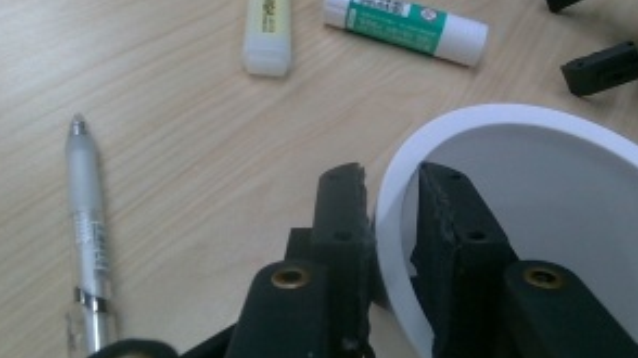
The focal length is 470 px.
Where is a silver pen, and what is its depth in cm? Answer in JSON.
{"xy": [90, 317], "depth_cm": 15.5}
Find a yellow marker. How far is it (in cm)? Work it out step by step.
Pixel: (265, 44)
Opposite edges: (248, 10), (289, 10)
Apparent size = 289 - 248 = 41 px
True size ~ 2.3 cm
Depth = focal length * true size / apparent size = 470 * 2.3 / 41 = 26.4 cm
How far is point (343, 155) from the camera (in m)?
0.230
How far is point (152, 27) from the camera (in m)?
0.264
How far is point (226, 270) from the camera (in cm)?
18.4
